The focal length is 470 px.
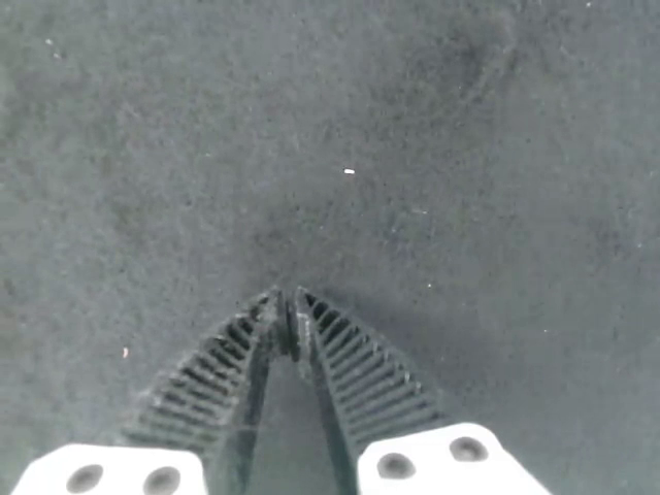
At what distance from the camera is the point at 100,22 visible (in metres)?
0.117

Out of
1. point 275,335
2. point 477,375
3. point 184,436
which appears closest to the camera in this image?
point 184,436

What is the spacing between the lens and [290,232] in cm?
13.0

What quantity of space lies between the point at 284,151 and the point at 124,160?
4.1 centimetres

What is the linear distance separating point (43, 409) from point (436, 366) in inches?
4.29

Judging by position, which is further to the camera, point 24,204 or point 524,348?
point 524,348

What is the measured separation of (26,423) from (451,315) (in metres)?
0.120

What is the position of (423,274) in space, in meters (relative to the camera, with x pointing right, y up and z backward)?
(0.029, -0.010, -0.138)

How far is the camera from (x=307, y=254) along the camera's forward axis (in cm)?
13.1

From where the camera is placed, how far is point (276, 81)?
0.412 feet

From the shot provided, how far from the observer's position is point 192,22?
12.0cm

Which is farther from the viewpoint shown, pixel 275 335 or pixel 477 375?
pixel 477 375

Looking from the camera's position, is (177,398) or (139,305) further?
(139,305)

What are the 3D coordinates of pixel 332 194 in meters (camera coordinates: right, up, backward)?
(0.002, 0.013, -0.131)

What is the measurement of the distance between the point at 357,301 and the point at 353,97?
0.058 meters

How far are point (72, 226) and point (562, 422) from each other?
15.7 cm

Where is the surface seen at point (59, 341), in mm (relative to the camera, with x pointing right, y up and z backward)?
(-69, -26, -121)

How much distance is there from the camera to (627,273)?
0.151 meters

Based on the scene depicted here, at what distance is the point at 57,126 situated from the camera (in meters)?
0.117

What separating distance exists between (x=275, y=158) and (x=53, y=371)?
80mm

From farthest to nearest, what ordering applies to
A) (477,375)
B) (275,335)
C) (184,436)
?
(477,375) → (275,335) → (184,436)

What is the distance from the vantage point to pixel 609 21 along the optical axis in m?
0.141

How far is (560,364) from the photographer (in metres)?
0.150
